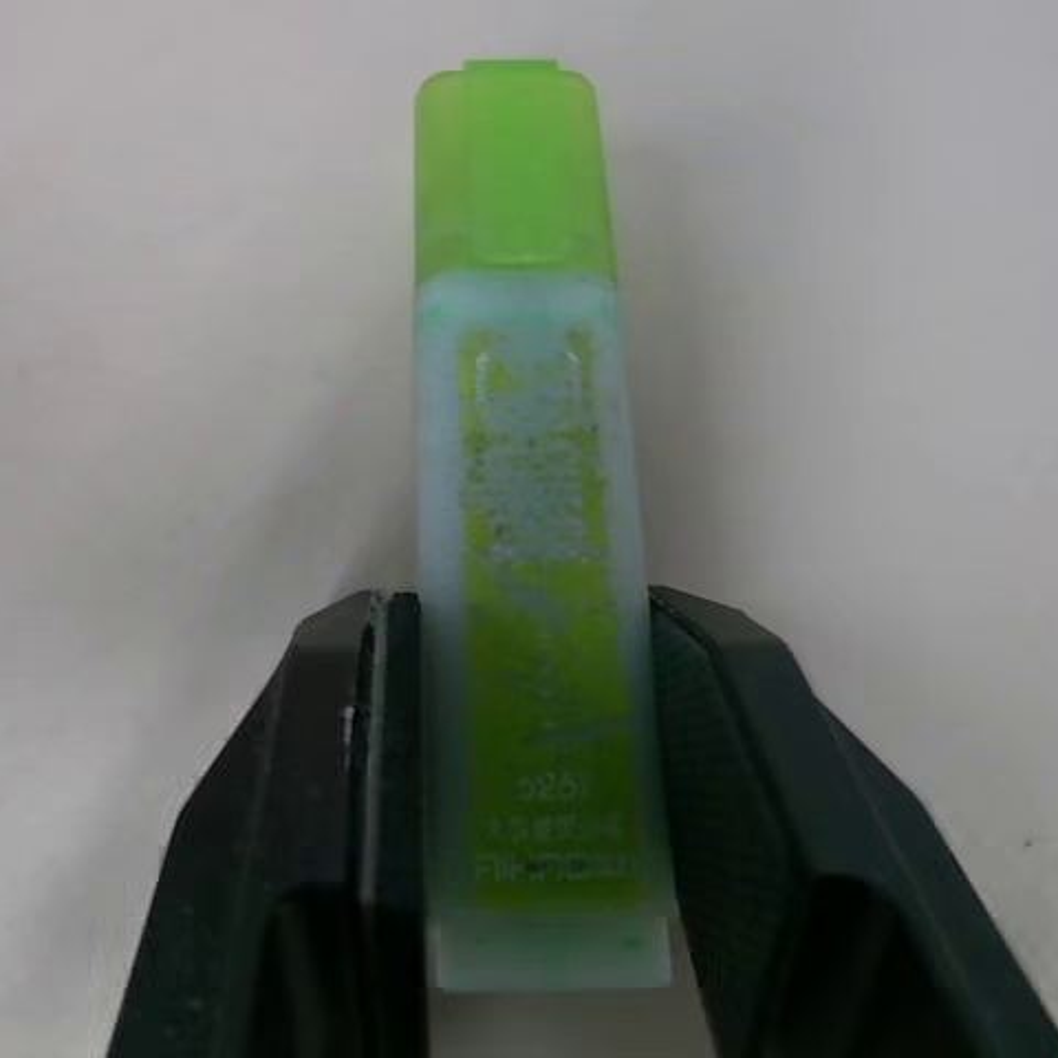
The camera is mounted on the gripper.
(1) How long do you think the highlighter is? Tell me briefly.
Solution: Roughly 99 millimetres.
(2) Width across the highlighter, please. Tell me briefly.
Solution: The highlighter: about 22 millimetres.
